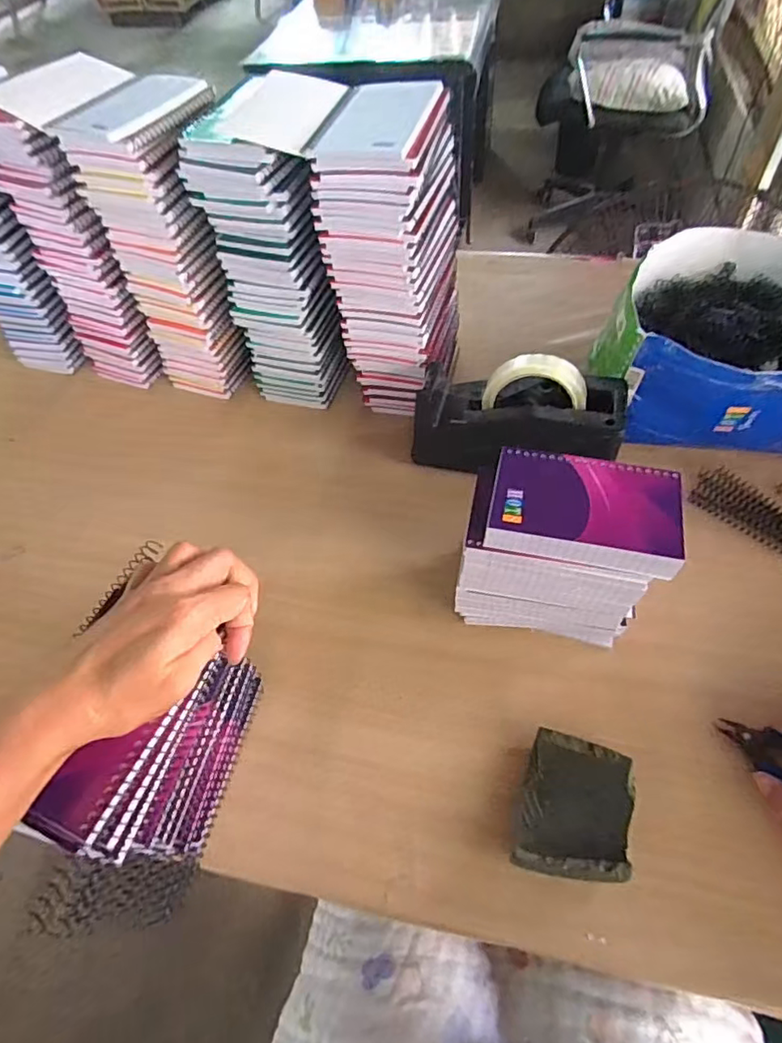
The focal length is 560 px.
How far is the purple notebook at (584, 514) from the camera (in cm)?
40.3
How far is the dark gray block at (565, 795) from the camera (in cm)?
38.6
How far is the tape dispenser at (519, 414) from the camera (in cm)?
54.6
